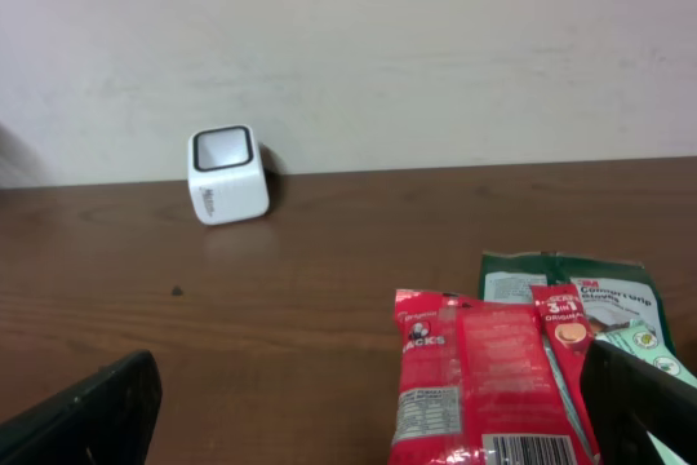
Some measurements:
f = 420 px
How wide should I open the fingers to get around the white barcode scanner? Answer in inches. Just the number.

3.3

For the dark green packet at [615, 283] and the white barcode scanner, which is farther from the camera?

white barcode scanner

